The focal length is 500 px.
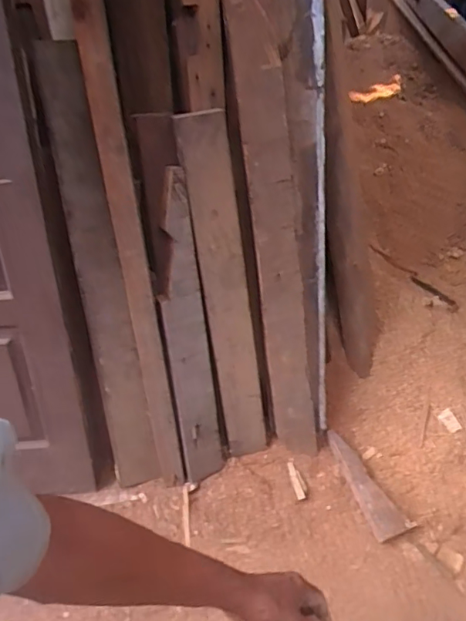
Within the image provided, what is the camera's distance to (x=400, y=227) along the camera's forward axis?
1.728m

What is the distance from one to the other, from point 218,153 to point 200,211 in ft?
0.423

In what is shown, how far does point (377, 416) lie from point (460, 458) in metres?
0.253

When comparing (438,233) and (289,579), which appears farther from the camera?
(438,233)

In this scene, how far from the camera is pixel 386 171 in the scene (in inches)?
69.56

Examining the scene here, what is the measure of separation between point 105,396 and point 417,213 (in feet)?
3.962

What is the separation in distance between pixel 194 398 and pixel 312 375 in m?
0.330

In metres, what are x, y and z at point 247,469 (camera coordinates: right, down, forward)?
(0.039, 0.439, 1.374)

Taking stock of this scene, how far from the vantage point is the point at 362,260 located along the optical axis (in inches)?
53.25

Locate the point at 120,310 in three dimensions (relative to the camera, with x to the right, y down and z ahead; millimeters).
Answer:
(-259, -1, 1152)

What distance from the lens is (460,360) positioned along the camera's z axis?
1515mm

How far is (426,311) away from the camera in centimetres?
154.9

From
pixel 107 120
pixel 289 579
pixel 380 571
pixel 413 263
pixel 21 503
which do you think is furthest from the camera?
pixel 413 263

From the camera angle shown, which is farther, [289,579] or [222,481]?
[222,481]

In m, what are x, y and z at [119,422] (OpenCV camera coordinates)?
(-0.279, 0.277, 1.231)

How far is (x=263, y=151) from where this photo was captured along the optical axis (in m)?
1.071

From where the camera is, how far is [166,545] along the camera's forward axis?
50.0 cm

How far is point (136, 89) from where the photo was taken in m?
1.031

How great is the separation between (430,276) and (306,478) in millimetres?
793

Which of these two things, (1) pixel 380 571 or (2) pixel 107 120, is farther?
(1) pixel 380 571

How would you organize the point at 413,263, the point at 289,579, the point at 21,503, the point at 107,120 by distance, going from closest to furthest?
1. the point at 21,503
2. the point at 289,579
3. the point at 107,120
4. the point at 413,263

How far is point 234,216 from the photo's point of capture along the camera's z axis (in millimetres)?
1123

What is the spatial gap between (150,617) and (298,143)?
1.129 meters
